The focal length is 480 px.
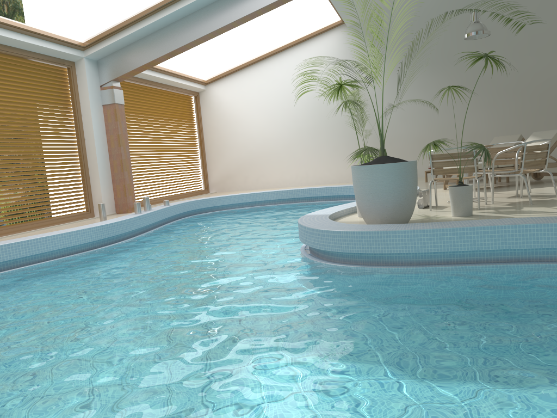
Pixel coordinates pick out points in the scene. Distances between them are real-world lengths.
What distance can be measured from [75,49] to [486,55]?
7.34m

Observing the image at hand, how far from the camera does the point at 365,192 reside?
4.76 m

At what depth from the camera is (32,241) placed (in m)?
6.10

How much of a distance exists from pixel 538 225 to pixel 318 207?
6.32 m

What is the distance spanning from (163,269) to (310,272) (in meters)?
1.68

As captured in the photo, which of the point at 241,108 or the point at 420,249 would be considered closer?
the point at 420,249

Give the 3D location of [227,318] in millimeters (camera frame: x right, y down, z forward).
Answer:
(-343, 738, 3250)

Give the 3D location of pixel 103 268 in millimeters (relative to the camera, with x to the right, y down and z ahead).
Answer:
(-1995, 671, 5485)

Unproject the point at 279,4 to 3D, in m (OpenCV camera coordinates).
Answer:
(0.02, -3.63, 8.54)

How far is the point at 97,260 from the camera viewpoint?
6.03 meters

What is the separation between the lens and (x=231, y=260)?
17.2 ft

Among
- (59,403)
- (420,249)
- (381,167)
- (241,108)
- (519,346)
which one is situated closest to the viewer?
(59,403)

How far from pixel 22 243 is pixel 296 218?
14.1 ft

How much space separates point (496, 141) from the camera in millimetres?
10290

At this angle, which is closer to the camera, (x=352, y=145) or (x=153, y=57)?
(x=153, y=57)

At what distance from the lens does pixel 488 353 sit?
234 cm

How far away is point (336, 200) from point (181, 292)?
741cm

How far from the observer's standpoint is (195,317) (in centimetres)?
335

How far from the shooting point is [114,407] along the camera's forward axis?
7.05ft

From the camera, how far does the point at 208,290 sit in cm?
403

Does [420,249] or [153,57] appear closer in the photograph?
[420,249]

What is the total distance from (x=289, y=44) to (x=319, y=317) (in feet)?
37.4

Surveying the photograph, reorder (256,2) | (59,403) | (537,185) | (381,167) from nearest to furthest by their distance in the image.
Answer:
(59,403), (381,167), (537,185), (256,2)
